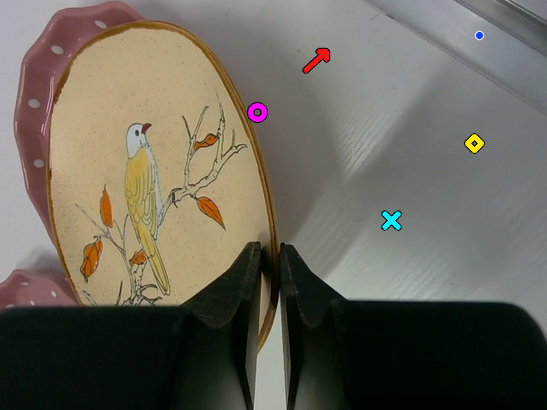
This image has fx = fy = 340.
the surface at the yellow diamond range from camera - 14.5 centimetres
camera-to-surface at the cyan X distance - 16.9 centimetres
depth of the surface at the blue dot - 14.0 centimetres
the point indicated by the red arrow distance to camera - 16.2 centimetres
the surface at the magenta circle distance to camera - 18.6 centimetres
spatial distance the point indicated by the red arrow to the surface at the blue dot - 6.4 centimetres
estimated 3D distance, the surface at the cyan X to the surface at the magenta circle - 9.1 centimetres
